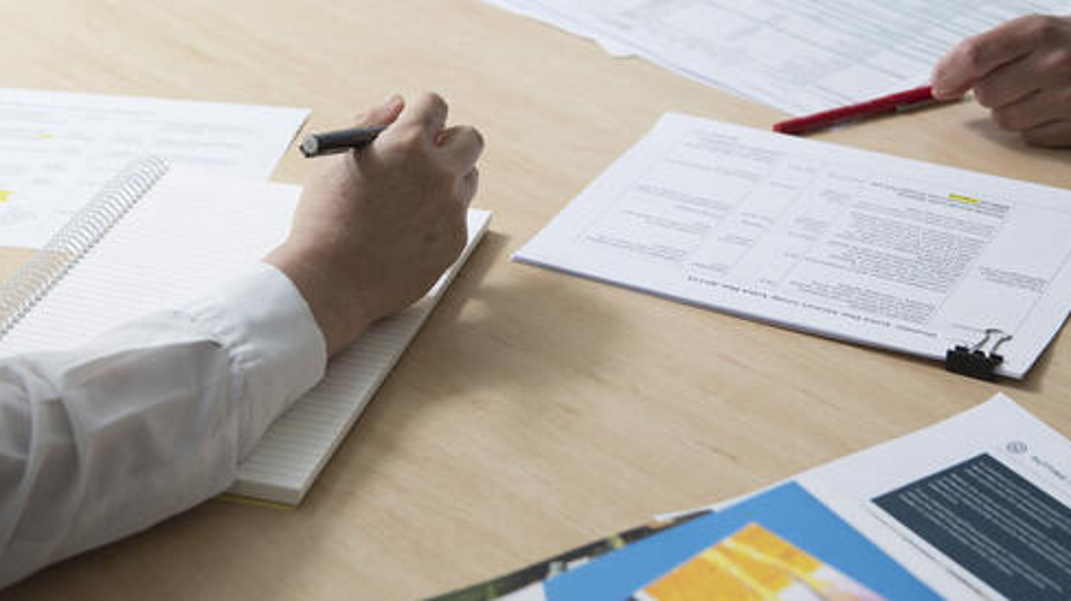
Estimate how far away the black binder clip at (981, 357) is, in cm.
103.1
